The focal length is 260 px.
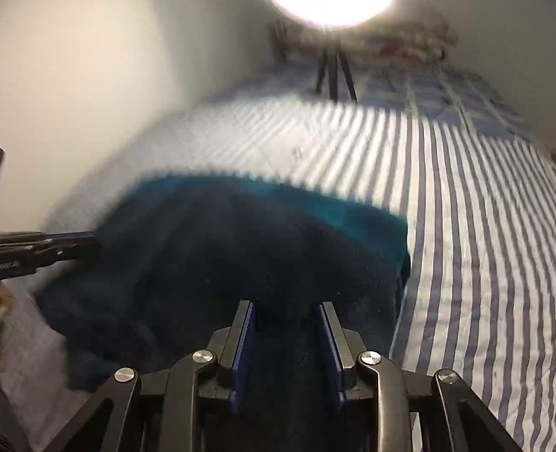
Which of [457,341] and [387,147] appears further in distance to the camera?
[387,147]

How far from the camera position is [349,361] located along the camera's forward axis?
0.234ft

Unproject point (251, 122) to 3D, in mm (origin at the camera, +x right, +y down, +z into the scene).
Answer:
(-52, -199, 484)

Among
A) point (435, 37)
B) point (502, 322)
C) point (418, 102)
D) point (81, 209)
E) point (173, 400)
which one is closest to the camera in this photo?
point (173, 400)

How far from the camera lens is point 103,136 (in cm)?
53.0

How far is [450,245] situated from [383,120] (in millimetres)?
319

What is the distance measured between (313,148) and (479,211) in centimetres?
25.0

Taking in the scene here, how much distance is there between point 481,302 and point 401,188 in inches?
6.58

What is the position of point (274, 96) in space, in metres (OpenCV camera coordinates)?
(-0.009, -0.330, 0.616)

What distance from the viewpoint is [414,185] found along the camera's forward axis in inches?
11.74

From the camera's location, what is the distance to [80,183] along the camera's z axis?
0.435m

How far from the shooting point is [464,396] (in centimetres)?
4.7

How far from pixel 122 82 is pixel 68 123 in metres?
0.182

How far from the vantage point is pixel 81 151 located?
481 mm

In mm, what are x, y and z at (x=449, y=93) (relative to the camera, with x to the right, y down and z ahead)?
(553, -443, 651)

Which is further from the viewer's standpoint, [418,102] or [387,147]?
[418,102]

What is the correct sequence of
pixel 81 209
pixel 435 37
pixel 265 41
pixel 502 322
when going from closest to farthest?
pixel 502 322 → pixel 81 209 → pixel 435 37 → pixel 265 41

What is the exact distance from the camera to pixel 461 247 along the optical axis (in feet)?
0.726

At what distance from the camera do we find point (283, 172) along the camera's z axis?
34.3 cm

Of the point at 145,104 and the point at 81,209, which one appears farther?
the point at 145,104

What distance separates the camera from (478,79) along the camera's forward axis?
3.086 feet

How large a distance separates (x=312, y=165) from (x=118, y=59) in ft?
1.900

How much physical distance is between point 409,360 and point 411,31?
3.824ft
